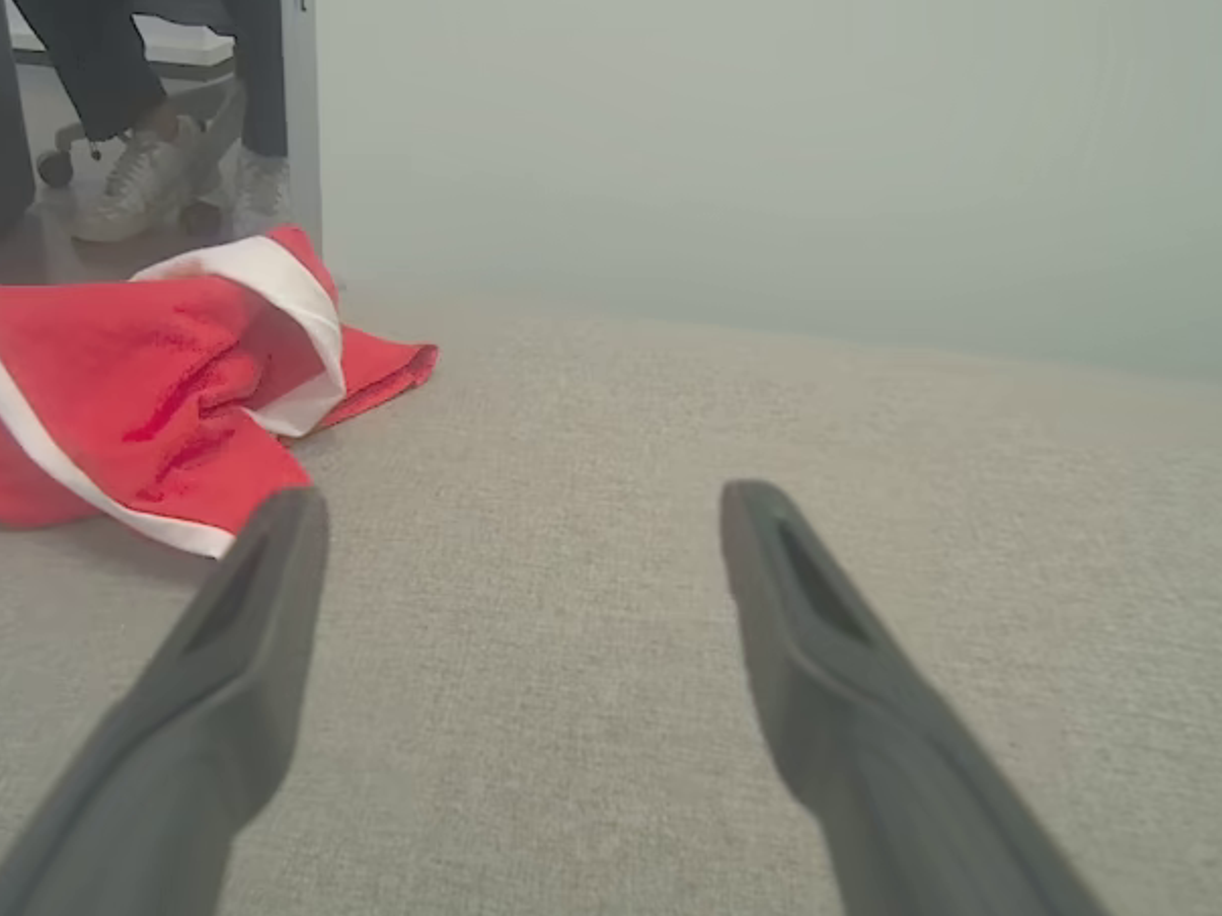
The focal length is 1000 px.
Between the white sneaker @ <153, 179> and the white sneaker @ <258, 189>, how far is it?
They're about 25 cm apart.

